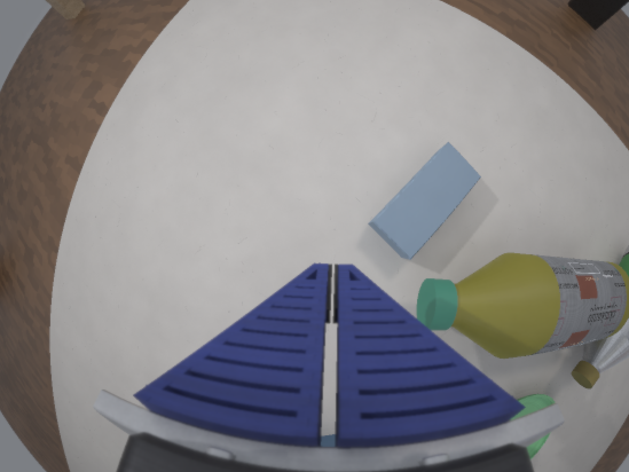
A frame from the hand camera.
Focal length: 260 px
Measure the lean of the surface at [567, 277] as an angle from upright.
50 degrees
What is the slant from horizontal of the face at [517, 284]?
46 degrees
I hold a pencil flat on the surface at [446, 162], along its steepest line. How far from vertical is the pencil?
90 degrees
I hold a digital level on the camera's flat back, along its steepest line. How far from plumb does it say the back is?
86 degrees
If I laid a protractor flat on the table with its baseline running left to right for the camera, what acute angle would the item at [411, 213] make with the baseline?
45 degrees
